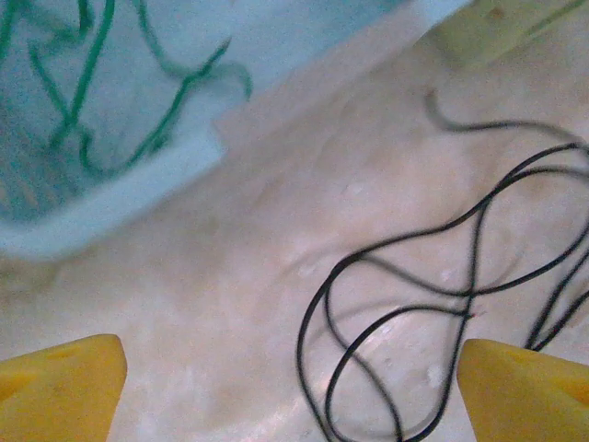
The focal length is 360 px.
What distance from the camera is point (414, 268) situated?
0.204 metres

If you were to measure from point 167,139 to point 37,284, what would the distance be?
0.301 ft

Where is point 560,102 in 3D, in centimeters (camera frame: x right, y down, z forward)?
(17.2, -7.7, 22.6)

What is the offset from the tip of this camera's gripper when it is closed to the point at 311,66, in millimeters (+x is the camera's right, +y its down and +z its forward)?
(6, -82, 16)

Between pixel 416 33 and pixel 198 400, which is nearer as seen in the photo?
pixel 416 33

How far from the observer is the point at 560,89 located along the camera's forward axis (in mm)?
227

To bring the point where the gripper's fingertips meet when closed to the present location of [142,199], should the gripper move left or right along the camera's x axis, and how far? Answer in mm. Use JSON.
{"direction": "left", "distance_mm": 41}

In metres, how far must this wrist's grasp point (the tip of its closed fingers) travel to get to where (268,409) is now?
0.111

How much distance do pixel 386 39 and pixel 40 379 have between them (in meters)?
0.128

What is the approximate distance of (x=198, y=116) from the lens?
7.17 inches

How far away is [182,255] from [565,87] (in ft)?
0.837

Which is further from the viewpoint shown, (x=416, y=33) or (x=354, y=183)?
(x=354, y=183)

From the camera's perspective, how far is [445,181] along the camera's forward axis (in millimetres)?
210

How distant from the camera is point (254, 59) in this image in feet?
0.620

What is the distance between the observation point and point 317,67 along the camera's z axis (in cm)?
11.0

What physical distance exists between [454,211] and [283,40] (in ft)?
0.443

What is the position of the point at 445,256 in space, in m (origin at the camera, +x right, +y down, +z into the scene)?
(0.091, 0.019, 0.208)

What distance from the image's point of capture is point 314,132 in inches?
7.73

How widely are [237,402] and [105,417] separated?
10.8 cm

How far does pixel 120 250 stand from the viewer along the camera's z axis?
17.6 cm

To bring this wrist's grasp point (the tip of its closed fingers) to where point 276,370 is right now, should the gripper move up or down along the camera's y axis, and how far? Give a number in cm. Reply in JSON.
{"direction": "down", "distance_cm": 4.2}

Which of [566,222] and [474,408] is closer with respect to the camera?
[474,408]

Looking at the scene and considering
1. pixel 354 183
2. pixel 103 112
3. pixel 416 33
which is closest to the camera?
pixel 416 33

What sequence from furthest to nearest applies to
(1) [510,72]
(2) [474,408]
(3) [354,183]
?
(1) [510,72] → (3) [354,183] → (2) [474,408]

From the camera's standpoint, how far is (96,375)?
0.268 ft

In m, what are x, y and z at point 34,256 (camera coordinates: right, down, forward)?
(-0.066, 0.008, 0.093)

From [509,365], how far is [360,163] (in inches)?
5.55
